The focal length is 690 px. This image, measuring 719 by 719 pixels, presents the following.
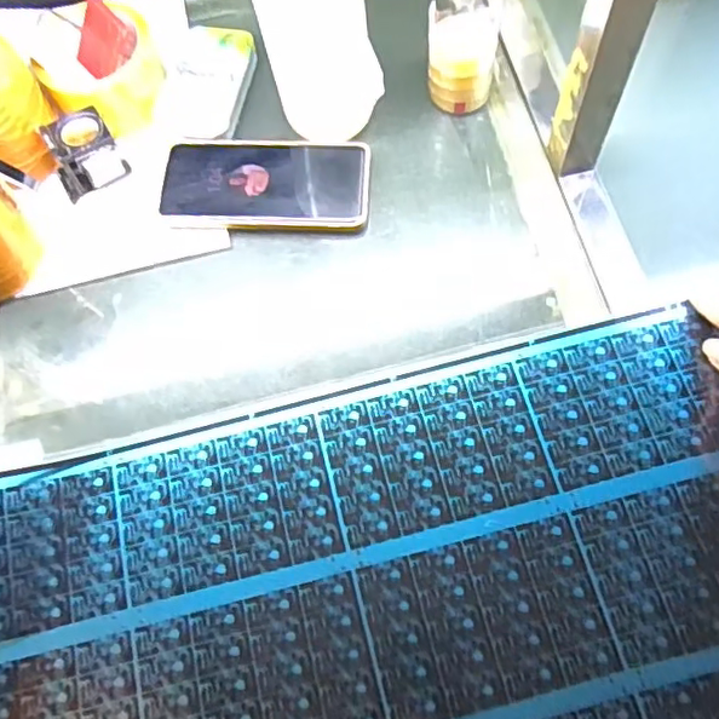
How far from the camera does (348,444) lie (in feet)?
1.519

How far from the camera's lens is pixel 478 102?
1.853 ft

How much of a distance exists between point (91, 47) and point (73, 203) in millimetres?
130

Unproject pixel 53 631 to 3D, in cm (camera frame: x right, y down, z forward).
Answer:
(-19.0, 16.9, 43.0)

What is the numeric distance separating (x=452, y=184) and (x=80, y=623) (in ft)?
1.335

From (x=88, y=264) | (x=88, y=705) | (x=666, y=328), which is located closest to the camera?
(x=88, y=705)

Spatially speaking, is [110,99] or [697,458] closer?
[697,458]

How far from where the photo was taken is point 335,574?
43.1 cm

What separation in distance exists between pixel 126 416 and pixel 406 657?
0.248m

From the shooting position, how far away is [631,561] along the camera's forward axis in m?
0.425

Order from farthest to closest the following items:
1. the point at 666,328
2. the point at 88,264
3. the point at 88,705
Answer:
the point at 88,264
the point at 666,328
the point at 88,705

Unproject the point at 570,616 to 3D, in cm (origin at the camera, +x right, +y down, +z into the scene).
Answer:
(12.7, 15.5, 41.5)

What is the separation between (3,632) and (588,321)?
0.438 metres

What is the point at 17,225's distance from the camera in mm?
506

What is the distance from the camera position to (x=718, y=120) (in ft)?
1.873

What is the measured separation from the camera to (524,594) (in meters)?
0.421

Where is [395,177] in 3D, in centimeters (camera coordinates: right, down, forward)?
(2.8, -14.4, 54.5)

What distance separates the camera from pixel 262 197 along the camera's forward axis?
53.8 cm

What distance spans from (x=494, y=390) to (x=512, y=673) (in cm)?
17.6

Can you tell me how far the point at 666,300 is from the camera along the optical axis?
0.494 m

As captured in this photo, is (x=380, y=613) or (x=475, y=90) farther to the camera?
(x=475, y=90)

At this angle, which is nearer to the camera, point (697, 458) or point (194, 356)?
point (697, 458)

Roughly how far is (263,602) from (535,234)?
0.329 meters
